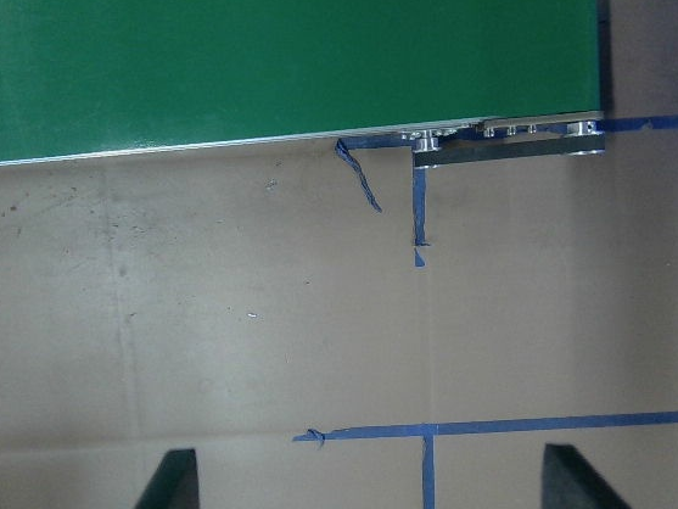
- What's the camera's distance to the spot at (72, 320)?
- 46.5 centimetres
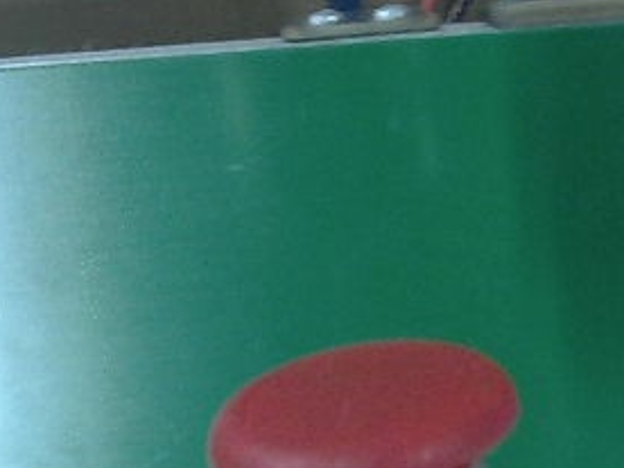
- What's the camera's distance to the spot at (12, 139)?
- 23.3 centimetres
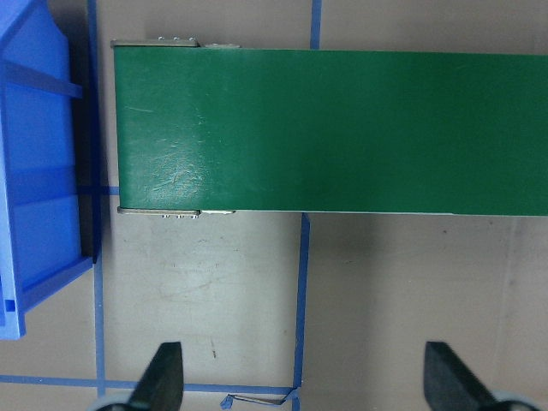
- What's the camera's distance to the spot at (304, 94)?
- 36.9 centimetres
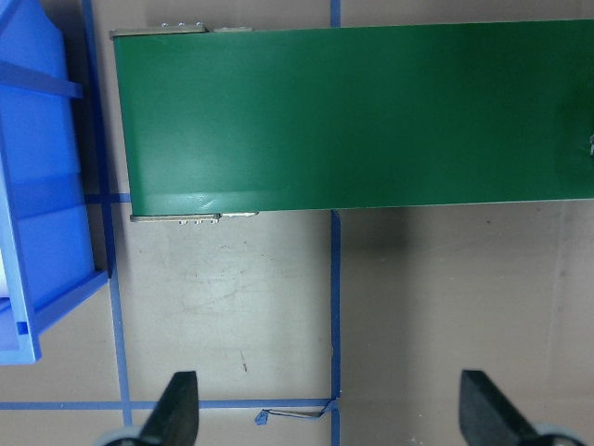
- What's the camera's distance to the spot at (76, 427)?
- 49.7 centimetres
